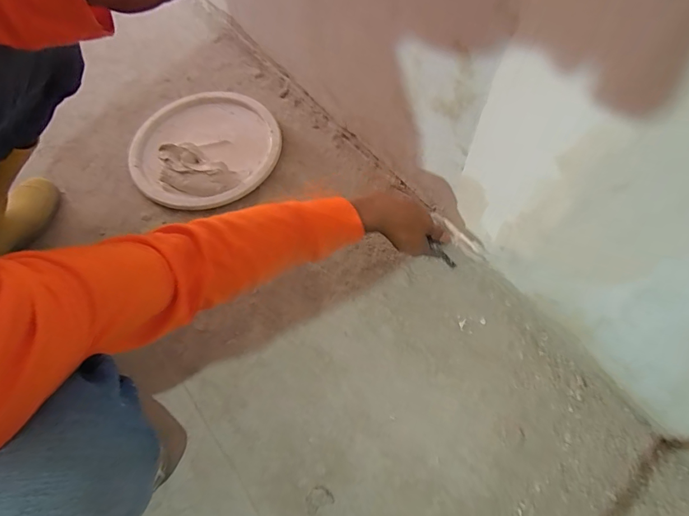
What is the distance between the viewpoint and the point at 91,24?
354 mm

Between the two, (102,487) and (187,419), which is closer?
(102,487)

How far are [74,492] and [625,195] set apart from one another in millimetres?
491

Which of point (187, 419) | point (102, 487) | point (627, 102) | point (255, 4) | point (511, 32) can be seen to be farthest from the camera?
point (255, 4)

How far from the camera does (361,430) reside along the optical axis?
55.1 centimetres

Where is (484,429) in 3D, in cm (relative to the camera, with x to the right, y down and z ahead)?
(20.2, 24.8, 55.4)

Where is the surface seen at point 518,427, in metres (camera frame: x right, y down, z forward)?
(0.251, 0.245, 0.554)

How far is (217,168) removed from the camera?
737mm

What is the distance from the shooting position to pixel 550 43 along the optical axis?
361 millimetres

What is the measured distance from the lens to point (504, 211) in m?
0.534

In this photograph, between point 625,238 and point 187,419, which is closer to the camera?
point 625,238

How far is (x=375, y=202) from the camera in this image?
19.97 inches

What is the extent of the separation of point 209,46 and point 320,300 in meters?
0.724

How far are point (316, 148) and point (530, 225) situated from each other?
0.460 meters

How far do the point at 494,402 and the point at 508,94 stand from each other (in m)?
0.425

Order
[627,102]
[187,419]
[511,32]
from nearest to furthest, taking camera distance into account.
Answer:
[627,102], [511,32], [187,419]

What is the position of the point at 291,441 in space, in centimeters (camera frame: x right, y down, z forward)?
(-7.6, 26.0, 54.3)

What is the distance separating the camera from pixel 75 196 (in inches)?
28.82

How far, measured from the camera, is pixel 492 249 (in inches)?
23.48

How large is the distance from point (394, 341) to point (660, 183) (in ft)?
1.285

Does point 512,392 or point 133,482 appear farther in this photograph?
point 512,392

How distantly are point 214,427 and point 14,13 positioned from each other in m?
0.516

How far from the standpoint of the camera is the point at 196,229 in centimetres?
41.9
